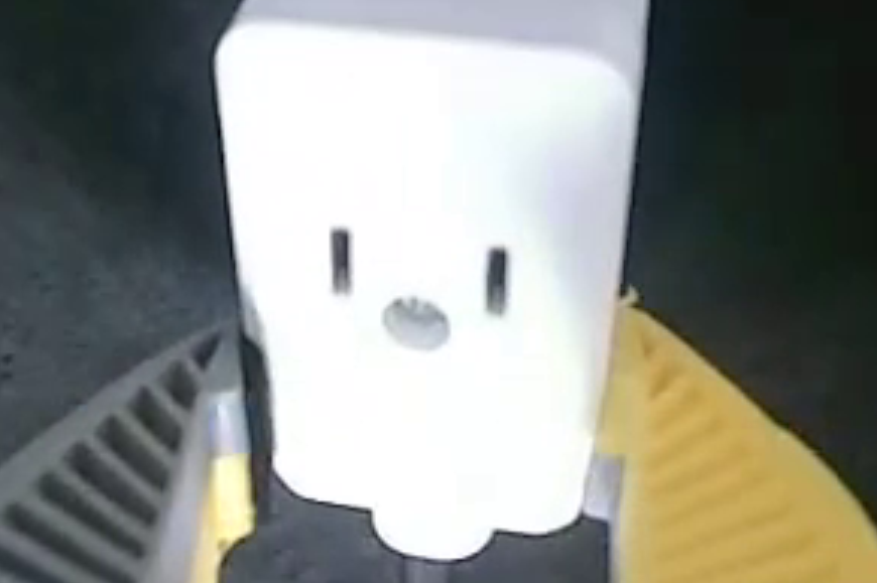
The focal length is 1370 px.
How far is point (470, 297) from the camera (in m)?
0.112
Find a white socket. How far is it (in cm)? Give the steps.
Location: (433, 194)
Edge pixels: (232, 231), (620, 263)
Size in the image = sqrt((620 - 232)^2 + (263 - 231)^2) = 389 px
True size ≈ 3.1 cm
Distance from the camera = focal length * true size / size in the image = 1370 * 3.1 / 389 = 10.9 cm
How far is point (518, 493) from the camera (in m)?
0.125
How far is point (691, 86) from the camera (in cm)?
12.6
